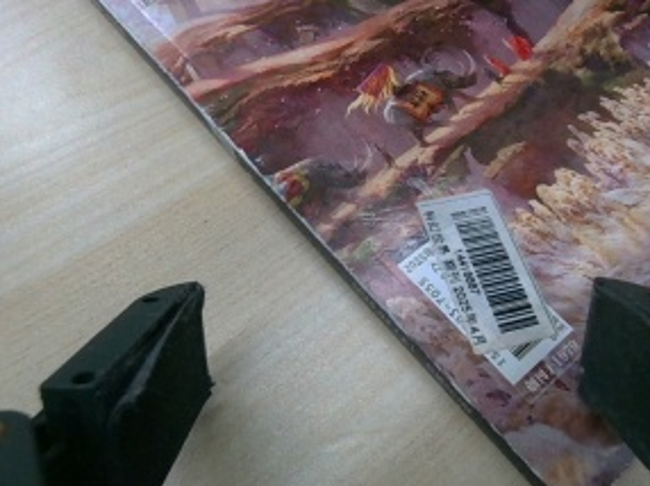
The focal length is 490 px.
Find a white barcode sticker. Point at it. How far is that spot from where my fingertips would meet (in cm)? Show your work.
Where the fingertips would meet: pixel (399, 301), depth ≈ 11.2 cm
White barcode sticker: pixel (505, 321), depth ≈ 10.6 cm
Ahead = object depth − fingertip depth = 10.6 − 11.2 = -0.6 cm
Right of the fingertips ≈ 2.2 cm
Down from the fingertips ≈ 0.4 cm
Straight-line distance = √(ahead² + right² + down²) = √((-0.6)² + 2.2² + 0.4²) = 2.3 cm
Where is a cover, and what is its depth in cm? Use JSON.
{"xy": [632, 114], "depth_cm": 13.7}
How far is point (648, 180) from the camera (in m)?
0.126
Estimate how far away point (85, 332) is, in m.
0.110
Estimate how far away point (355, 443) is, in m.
0.099
